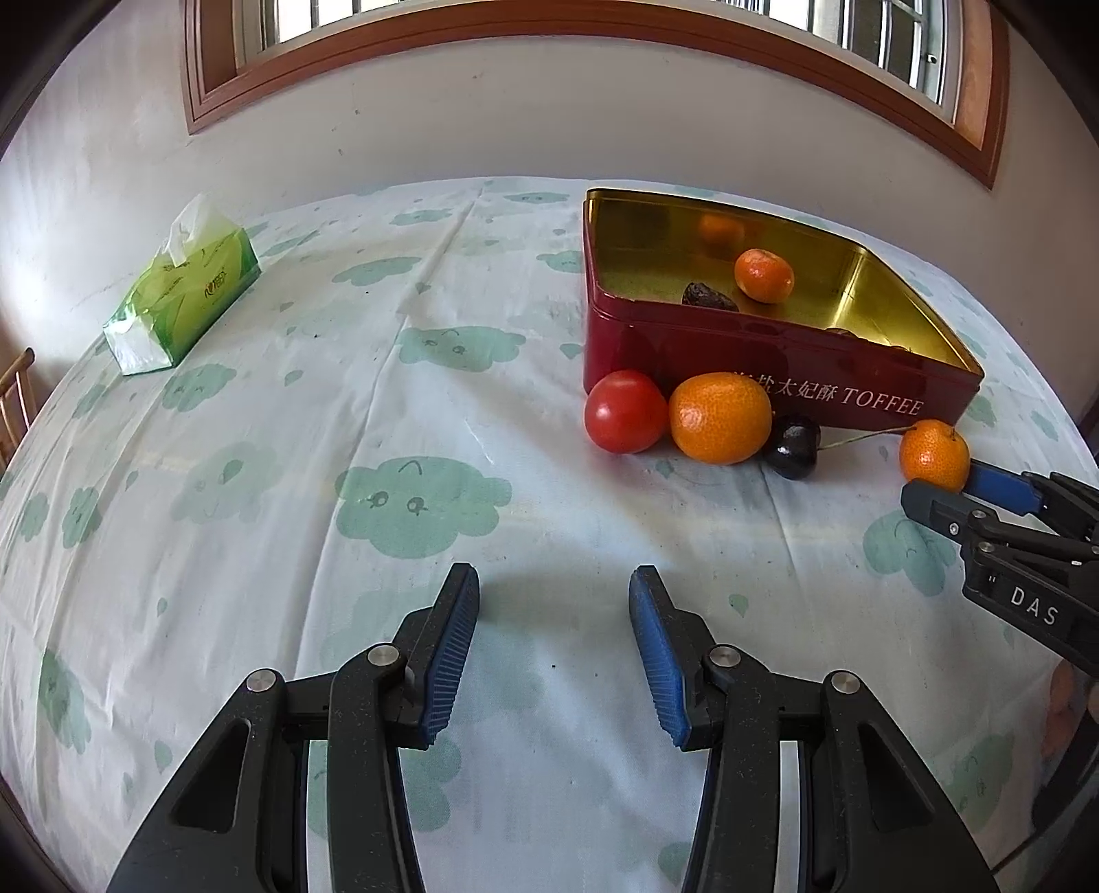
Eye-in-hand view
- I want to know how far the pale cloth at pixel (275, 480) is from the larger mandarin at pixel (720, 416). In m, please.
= 0.179
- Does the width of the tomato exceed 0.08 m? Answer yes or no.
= no
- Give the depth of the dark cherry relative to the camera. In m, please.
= 0.143
